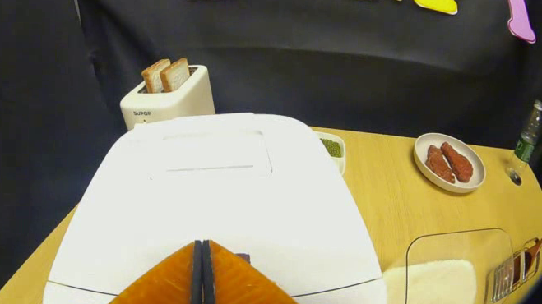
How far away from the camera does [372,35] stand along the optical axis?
0.550m

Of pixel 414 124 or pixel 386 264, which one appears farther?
pixel 414 124

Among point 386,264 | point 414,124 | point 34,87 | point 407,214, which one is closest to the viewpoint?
point 386,264

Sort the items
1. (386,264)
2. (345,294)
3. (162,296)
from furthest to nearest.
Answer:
(386,264), (345,294), (162,296)

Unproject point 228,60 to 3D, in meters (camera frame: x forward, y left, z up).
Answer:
(0.612, 0.099, 0.260)

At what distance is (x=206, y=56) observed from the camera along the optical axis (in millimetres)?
605

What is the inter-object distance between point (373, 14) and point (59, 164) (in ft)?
3.221

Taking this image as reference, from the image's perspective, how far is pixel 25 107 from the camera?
44.5cm

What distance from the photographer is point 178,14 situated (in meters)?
0.533

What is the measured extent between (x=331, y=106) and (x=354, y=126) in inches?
3.89

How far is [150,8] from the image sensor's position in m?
0.519

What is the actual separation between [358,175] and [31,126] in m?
0.804

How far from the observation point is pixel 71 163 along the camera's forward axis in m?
0.629

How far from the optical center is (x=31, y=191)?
1.707 ft

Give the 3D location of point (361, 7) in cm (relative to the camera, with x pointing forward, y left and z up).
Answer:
(51.0, -23.8, 37.4)

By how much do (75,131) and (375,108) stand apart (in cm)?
86.3

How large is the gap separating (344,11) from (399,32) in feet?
0.499

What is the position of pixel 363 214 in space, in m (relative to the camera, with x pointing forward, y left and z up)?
(0.400, -0.154, -0.113)

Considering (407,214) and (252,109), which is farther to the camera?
(252,109)

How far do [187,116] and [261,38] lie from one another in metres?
0.311

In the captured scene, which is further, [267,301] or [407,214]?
[407,214]

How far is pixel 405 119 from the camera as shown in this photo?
0.675 meters

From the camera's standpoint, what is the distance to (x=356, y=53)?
58.3 centimetres
